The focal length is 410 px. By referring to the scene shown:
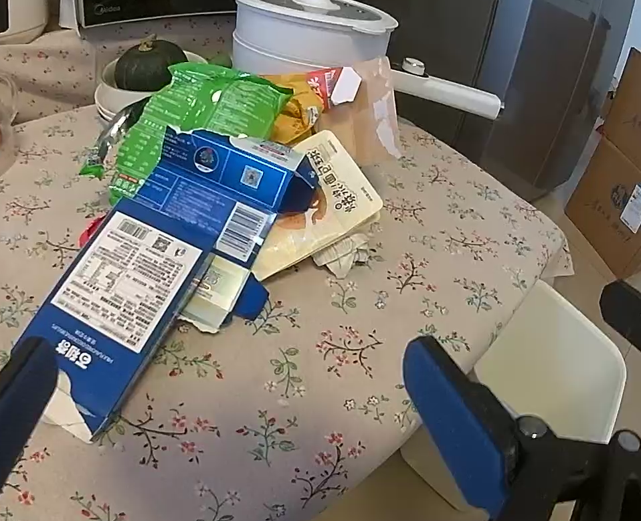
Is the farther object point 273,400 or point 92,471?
point 273,400

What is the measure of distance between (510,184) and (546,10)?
0.450 meters

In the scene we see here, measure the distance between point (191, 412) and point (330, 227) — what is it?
0.188m

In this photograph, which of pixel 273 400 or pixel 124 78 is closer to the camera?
pixel 273 400

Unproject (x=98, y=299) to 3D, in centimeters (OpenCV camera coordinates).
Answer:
(-15.4, 3.0, 25.8)

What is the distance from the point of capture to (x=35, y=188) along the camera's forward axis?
1.235 ft

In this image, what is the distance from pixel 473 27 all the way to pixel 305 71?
15.31 inches

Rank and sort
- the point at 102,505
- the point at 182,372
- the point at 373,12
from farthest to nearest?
1. the point at 373,12
2. the point at 182,372
3. the point at 102,505

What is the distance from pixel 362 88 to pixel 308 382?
320mm

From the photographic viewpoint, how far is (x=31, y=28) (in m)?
0.472

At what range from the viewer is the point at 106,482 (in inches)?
8.29

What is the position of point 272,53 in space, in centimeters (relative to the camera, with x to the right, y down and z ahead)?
(-5.1, -25.8, 46.6)

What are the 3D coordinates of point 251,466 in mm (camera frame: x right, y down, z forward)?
(-39, 138, 247)

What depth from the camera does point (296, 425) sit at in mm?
276

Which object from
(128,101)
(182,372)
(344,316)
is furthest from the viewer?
(128,101)

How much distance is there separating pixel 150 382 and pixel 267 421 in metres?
0.089

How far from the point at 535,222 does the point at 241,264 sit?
431 mm

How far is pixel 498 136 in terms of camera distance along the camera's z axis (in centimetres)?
71.7

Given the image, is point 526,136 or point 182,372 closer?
point 182,372

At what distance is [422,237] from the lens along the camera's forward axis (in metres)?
0.455

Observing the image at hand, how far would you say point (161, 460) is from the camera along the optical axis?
9.20 inches

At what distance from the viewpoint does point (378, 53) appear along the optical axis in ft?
1.624

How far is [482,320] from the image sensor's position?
1.251 ft
